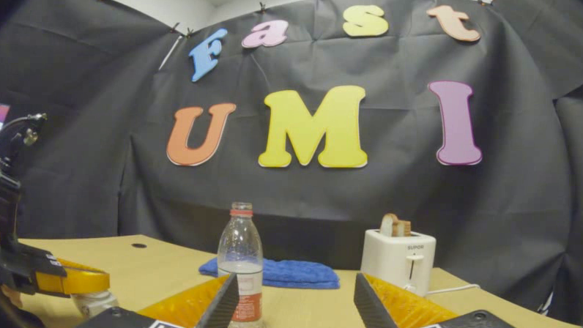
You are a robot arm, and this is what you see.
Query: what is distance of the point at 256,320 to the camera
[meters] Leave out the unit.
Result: 0.260
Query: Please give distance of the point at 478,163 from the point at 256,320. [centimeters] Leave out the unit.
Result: 69.2
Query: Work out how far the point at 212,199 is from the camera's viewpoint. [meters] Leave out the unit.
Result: 0.805
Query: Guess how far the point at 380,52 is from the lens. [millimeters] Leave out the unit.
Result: 748
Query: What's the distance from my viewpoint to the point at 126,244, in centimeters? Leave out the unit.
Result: 64.5
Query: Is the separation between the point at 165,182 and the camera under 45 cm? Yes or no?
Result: No
